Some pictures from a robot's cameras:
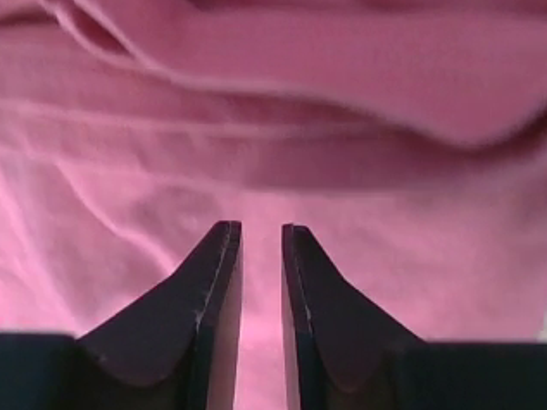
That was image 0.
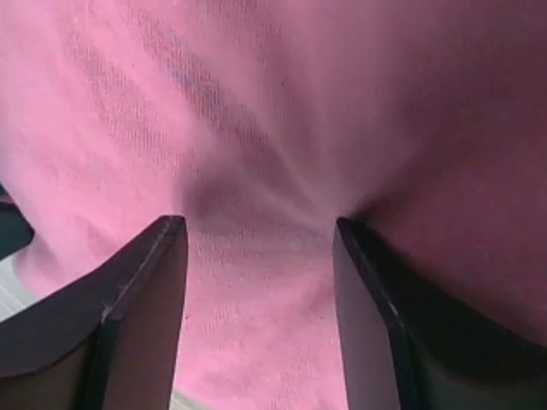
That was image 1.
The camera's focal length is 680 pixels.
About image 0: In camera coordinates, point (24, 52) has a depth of 160 mm.
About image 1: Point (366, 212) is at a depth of 132 mm.
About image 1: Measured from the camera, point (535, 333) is 116 mm away.
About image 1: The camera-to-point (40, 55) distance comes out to 168 mm.
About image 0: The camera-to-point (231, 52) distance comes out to 135 mm.
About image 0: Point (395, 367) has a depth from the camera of 39 mm.
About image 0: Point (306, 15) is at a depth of 142 mm.
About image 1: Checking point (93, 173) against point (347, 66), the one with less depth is point (347, 66).
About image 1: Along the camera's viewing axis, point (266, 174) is 143 mm out.
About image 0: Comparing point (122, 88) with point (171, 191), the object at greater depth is point (171, 191).
